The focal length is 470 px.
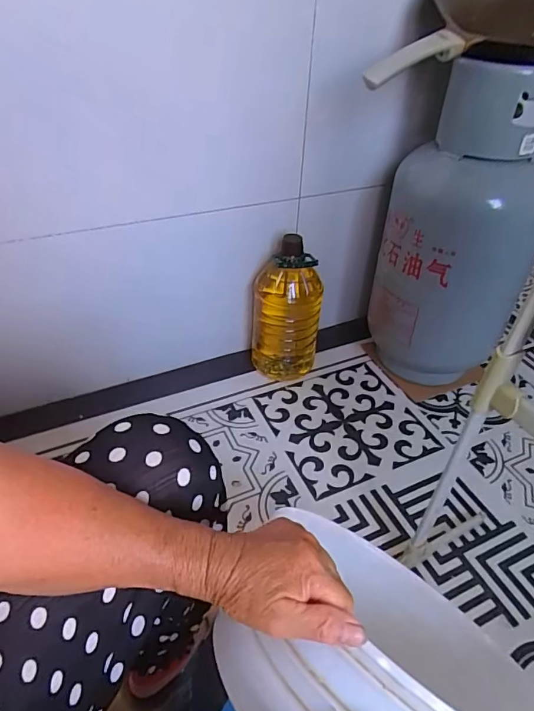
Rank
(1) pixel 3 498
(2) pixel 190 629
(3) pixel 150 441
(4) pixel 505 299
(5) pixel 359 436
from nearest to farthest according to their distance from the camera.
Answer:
(1) pixel 3 498 → (3) pixel 150 441 → (2) pixel 190 629 → (4) pixel 505 299 → (5) pixel 359 436

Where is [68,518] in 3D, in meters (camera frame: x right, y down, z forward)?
(-0.131, 0.108, 0.309)

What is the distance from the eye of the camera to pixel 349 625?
12.23 inches

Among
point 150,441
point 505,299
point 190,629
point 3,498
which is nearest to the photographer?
point 3,498

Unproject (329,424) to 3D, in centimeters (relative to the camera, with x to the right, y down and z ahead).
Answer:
(14.1, 15.6, 106.0)

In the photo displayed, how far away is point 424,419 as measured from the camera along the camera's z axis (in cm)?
107.3

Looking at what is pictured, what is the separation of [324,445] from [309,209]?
0.536m

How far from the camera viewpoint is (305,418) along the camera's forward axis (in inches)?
42.24

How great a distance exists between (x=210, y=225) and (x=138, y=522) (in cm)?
74.7

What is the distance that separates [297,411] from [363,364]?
0.800 ft

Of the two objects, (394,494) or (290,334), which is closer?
(394,494)

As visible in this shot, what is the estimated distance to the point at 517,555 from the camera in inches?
32.68

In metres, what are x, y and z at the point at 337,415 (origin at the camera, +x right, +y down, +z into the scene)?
(0.162, 0.139, 1.077)

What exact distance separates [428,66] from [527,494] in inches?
33.17

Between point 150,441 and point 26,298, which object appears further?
point 26,298

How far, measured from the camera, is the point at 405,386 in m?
1.147

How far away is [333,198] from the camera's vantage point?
41.91 inches

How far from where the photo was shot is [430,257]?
91.5 centimetres

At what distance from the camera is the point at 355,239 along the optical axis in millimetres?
1163

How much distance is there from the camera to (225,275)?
108.4cm

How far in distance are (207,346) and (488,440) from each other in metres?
0.705

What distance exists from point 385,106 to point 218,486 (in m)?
0.867

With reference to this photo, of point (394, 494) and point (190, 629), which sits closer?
point (190, 629)
